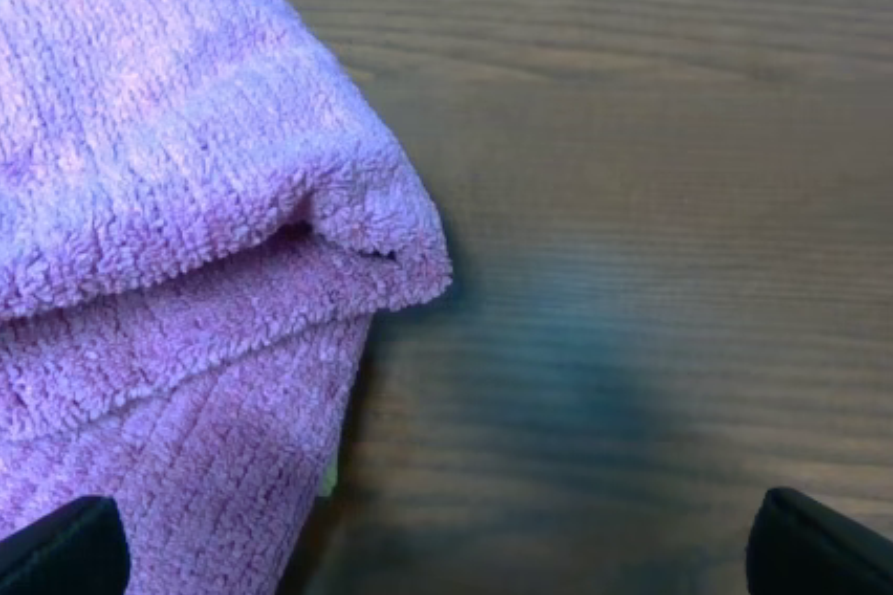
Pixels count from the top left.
Tell me which way, left or right, the TCP should go for the purple cloth @ <95, 218>.
left
Forward gap along the tool axis between gripper tips and the purple cloth @ <95, 218>?
about 0.066 m
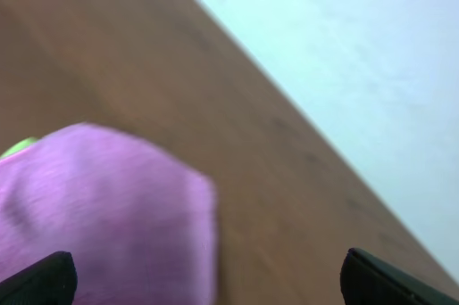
Tell me which way, left or right, the TCP should go for the purple cloth @ <92, 196>.
left
Forward gap along the tool axis between gripper tips and the purple cloth @ <92, 196>?
about 0.086 m
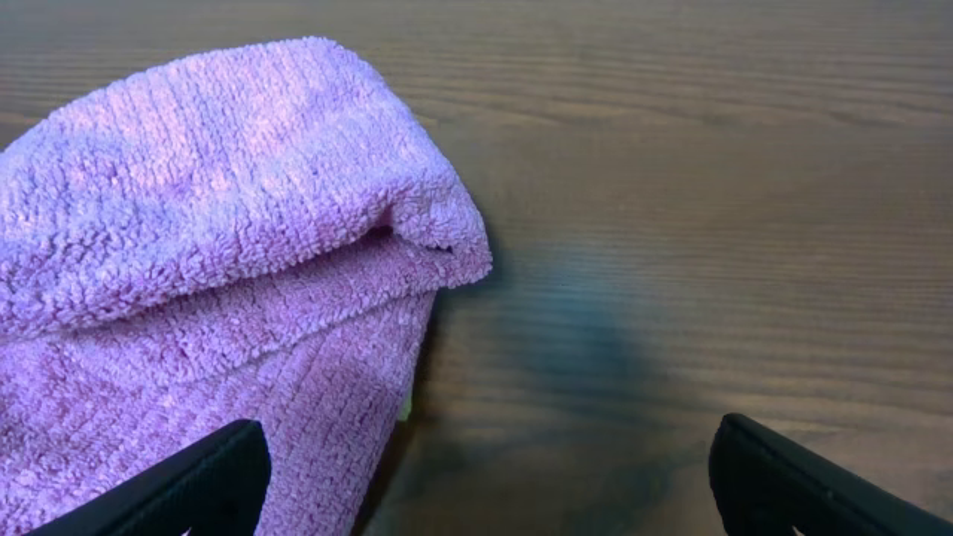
Tell me which way, left or right, the TCP should go for the purple cloth @ <243, 224>.
left
Forward gap along the tool axis between gripper tips and the purple cloth @ <243, 224>?
about 0.065 m
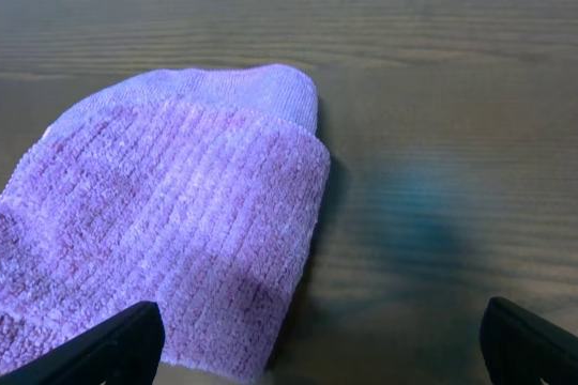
Tell me which way, left or right, the TCP should go for the purple cloth @ <154, 209>.
left
Forward gap along the tool axis between gripper tips and the purple cloth @ <154, 209>?
about 0.071 m
